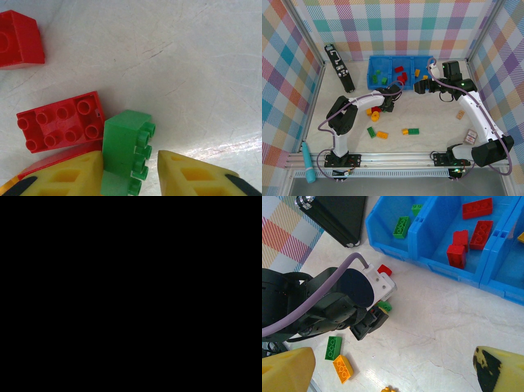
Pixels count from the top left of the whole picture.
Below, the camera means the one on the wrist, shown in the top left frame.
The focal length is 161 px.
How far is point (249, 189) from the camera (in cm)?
5.4
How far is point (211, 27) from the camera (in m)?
0.098
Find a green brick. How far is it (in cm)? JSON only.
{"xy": [123, 147], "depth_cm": 8.7}
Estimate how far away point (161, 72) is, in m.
0.108
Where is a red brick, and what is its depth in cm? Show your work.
Position in the image: (61, 126)
Opposite edges: (55, 102), (68, 145)
Apparent size = sqrt((68 - 55)^2 + (145 - 102)^2) = 45 px
Actual size: about 3.1 cm
Depth = focal length * actual size / apparent size = 161 * 3.1 / 45 = 11.1 cm
